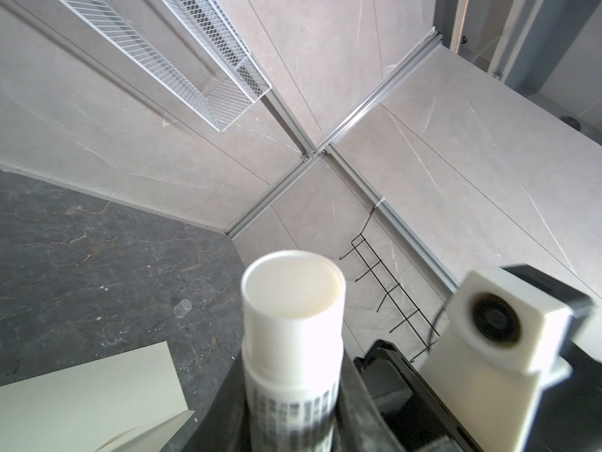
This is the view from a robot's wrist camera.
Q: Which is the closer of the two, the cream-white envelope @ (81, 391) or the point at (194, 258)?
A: the cream-white envelope @ (81, 391)
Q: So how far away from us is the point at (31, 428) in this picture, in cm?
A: 26.2cm
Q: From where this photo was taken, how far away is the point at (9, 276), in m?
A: 0.319m
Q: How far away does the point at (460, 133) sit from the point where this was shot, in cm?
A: 73.7cm
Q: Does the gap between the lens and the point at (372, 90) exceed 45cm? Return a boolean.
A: true
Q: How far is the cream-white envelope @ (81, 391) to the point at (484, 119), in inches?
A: 39.7in
